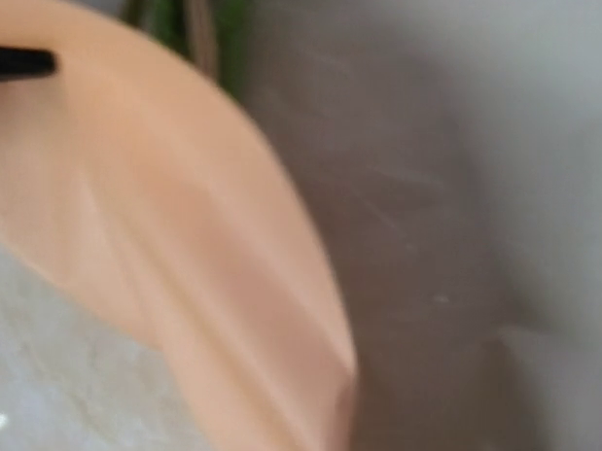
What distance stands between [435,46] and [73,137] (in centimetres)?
11.2

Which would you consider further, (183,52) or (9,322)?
(9,322)

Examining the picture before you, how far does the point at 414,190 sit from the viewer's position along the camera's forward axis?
0.337 feet

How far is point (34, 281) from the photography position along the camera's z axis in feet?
0.589

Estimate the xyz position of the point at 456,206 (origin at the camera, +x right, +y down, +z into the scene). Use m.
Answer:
(0.032, -0.004, 0.099)

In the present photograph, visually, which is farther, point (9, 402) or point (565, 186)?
point (9, 402)

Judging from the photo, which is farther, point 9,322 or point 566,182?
point 9,322

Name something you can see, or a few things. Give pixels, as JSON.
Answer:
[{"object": "paper", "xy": [188, 247]}]

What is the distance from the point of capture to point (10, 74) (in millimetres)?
118

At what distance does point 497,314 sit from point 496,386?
0.053ft

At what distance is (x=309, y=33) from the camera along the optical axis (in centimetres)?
11.0

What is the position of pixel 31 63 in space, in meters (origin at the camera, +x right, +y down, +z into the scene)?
(-0.073, -0.044, 0.120)

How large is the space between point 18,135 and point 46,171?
0.016 meters

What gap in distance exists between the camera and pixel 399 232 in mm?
106

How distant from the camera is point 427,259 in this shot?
4.07 inches

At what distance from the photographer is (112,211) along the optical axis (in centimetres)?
14.5

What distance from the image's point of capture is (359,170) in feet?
0.356
